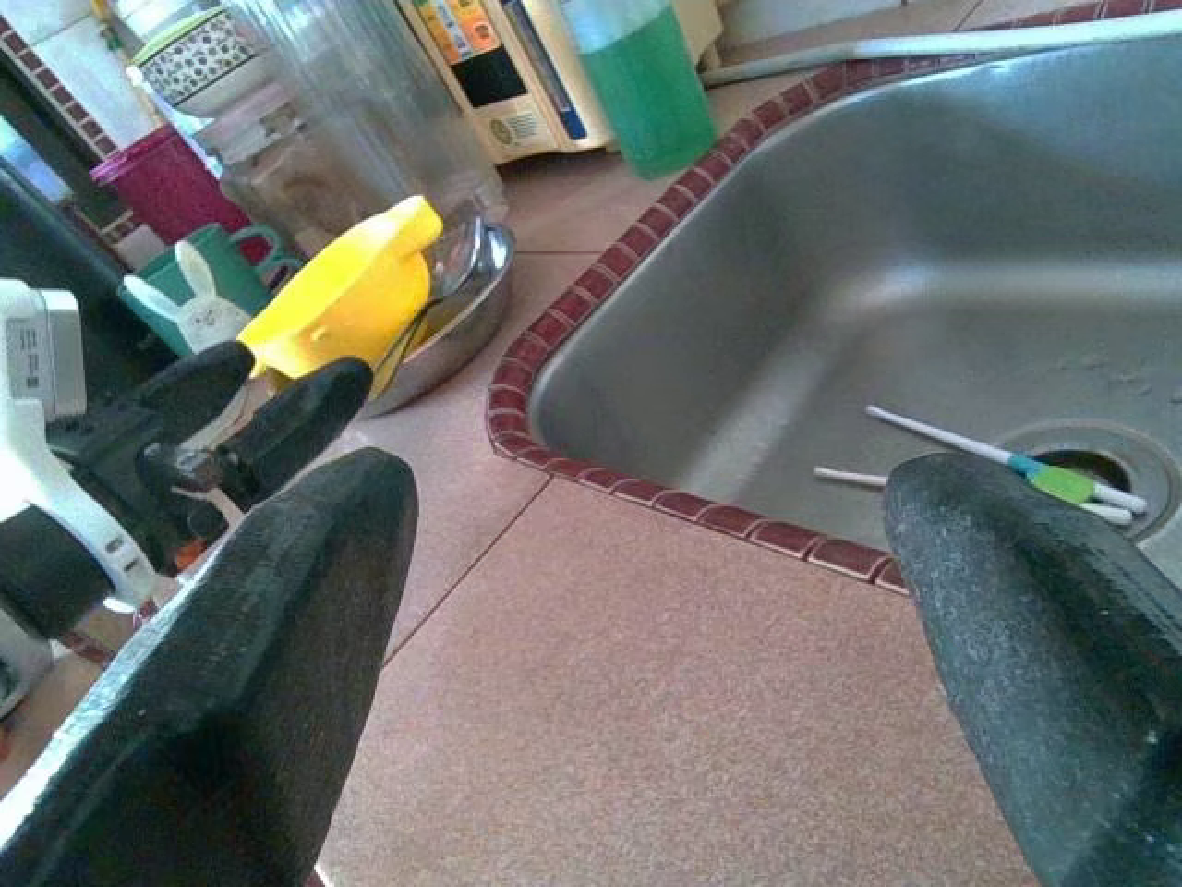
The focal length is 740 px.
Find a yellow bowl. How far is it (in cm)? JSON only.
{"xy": [362, 287], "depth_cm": 36.6}
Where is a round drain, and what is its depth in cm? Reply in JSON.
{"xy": [1110, 453], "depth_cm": 34.9}
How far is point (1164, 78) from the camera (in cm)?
32.5
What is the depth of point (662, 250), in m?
0.403
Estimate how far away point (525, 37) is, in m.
0.437
